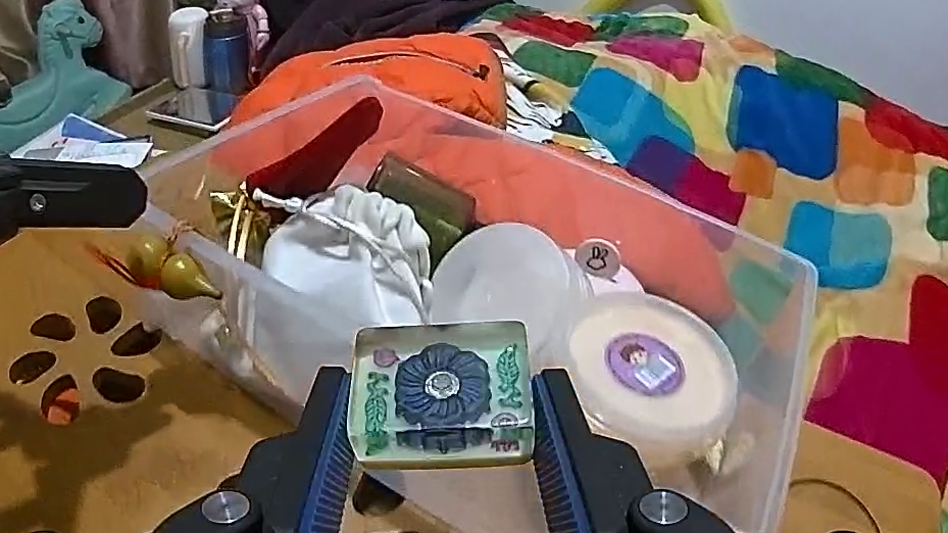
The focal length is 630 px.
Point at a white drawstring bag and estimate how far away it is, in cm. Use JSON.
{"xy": [353, 248], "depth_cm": 23.2}
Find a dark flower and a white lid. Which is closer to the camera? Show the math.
Dark flower: pixel (444, 386), depth ≈ 11.6 cm
White lid: pixel (653, 377), depth ≈ 19.5 cm
Depths: 11.6 < 19.5
Closer to the camera: dark flower
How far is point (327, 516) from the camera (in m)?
0.085
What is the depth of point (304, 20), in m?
1.000
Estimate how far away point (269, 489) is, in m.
0.084
